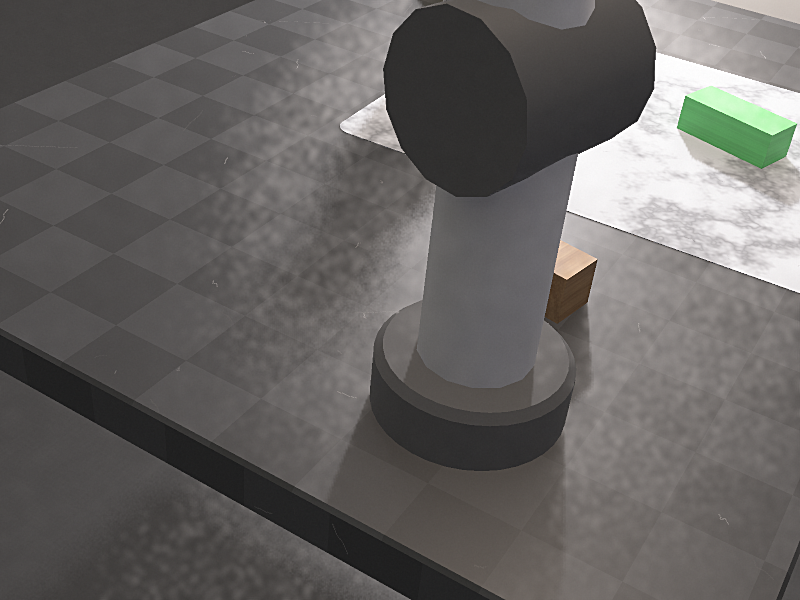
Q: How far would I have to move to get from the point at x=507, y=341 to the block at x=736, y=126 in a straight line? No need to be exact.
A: 37 cm.
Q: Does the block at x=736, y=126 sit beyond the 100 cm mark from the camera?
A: No.
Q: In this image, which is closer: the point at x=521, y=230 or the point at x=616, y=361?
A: The point at x=521, y=230.
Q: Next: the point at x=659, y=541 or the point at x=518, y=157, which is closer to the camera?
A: The point at x=518, y=157.
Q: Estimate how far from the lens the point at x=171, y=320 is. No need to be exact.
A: 53 cm.
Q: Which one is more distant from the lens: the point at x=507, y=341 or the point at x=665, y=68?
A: The point at x=665, y=68.
